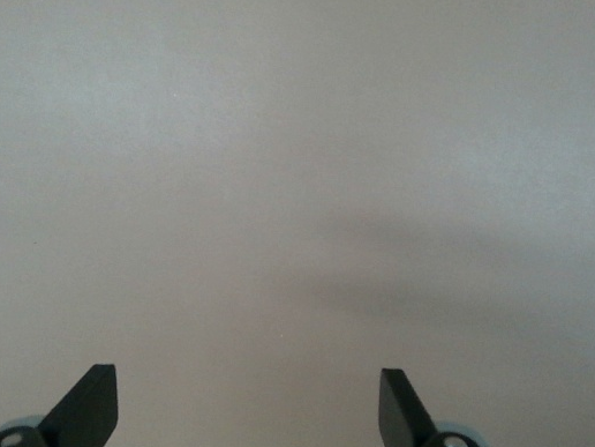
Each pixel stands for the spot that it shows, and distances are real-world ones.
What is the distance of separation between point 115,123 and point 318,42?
0.28 m

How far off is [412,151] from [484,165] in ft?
0.33

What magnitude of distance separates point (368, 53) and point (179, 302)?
1.348ft

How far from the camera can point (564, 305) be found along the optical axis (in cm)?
63.1

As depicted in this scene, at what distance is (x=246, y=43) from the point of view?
566 millimetres

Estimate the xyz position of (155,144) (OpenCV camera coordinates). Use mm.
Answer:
(-186, -102, 574)

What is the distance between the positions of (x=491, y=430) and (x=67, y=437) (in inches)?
26.52

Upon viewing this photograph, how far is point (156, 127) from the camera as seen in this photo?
0.57 meters

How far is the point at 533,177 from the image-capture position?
0.61 meters

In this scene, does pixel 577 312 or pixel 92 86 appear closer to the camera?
pixel 92 86

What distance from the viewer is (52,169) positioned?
22.44 inches

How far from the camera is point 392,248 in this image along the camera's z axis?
0.61m

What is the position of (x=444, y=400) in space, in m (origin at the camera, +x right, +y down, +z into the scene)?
(0.207, 0.249, 0.637)

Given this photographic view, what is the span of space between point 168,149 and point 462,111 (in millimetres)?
387

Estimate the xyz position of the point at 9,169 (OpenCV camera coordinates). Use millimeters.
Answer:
(-378, -71, 567)

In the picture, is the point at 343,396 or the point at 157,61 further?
the point at 343,396

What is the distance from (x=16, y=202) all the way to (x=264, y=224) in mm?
330

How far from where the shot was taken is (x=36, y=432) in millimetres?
105

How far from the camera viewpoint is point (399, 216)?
1.981ft

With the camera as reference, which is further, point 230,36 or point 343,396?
point 343,396

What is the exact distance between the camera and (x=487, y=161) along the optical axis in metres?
0.60
